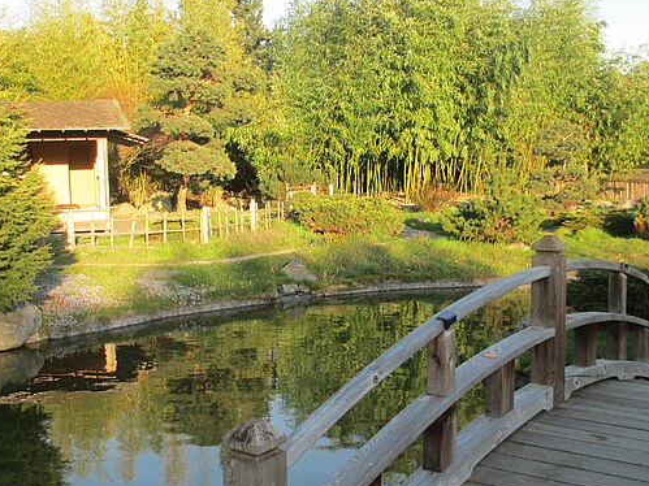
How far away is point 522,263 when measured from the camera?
1970 centimetres

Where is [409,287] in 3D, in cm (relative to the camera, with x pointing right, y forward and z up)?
(188, 1837, -100)

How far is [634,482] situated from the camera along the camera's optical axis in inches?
158

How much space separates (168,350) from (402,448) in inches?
364

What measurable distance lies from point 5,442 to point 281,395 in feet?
10.0

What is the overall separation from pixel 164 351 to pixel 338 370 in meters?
2.91

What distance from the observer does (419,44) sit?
24.1m

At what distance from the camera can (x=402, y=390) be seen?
9847 mm

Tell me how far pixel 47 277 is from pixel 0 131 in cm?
349

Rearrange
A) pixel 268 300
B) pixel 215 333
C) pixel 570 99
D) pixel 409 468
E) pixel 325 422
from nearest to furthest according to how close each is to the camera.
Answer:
pixel 325 422 → pixel 409 468 → pixel 215 333 → pixel 268 300 → pixel 570 99

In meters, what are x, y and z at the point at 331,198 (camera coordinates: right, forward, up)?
(0.17, 20.88, 1.13)

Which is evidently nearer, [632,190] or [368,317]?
[368,317]

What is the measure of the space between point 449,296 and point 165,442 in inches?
401

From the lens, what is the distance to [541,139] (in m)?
25.3

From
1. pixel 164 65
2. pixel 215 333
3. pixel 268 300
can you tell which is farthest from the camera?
pixel 164 65

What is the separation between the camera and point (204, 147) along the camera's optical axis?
22630 mm

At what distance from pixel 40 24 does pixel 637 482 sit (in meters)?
31.3

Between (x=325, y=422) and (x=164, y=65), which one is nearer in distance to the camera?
(x=325, y=422)

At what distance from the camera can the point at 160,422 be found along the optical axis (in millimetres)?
8708

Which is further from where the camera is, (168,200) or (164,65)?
(168,200)

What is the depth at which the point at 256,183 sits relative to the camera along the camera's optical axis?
2880cm

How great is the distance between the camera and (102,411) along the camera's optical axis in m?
9.23

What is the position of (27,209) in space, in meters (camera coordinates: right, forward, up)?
(-4.42, 12.42, 0.49)
